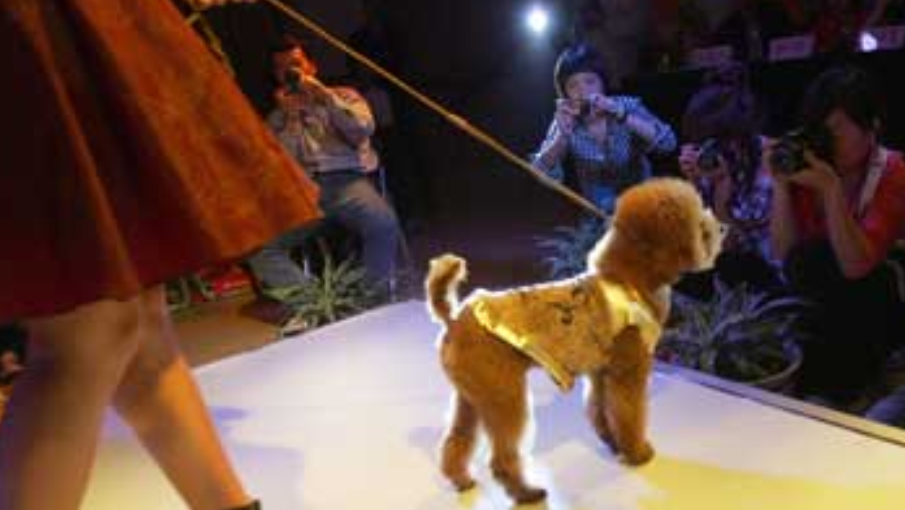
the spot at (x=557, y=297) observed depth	7.0 ft.
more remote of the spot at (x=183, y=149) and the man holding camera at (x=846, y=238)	The man holding camera at (x=846, y=238).
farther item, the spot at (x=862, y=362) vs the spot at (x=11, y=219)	The spot at (x=862, y=362).
